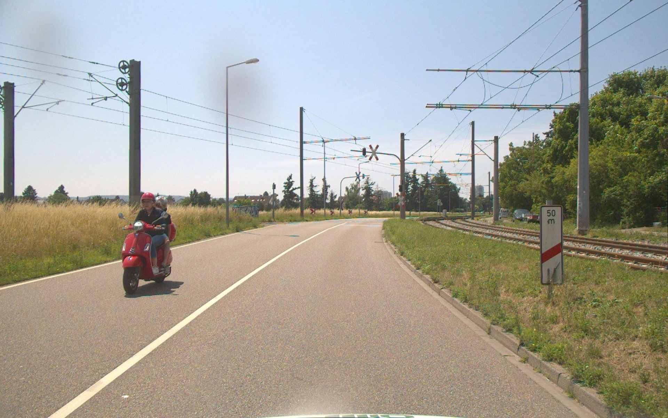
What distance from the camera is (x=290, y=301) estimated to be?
882 cm

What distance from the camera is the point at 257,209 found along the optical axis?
51.4 metres

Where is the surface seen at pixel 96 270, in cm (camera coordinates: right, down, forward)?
(-540, 138, 1249)

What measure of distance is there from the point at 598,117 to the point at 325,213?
114 ft

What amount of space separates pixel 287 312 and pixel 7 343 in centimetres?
339

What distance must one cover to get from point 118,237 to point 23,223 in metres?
3.26

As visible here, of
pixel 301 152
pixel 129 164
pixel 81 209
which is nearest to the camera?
pixel 81 209

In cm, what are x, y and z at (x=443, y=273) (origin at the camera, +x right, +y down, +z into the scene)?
(205, 127, 1111)

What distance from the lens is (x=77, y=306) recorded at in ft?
27.2

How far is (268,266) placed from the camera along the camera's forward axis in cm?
1364

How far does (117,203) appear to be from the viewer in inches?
873

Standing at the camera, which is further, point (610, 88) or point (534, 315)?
point (610, 88)

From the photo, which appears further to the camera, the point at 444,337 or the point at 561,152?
the point at 561,152

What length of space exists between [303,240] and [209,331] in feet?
54.2

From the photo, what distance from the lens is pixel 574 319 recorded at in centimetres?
609

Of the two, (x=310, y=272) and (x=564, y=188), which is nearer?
(x=310, y=272)

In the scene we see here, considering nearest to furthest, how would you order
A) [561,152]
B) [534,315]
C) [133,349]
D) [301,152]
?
[133,349] < [534,315] < [561,152] < [301,152]

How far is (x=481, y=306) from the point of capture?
7956 mm

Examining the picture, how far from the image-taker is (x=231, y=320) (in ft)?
24.3

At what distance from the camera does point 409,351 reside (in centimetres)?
607

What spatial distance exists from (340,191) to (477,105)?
4965cm

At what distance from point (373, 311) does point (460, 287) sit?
5.77 ft

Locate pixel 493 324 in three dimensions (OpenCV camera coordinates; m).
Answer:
(1.94, 1.42, 7.04)
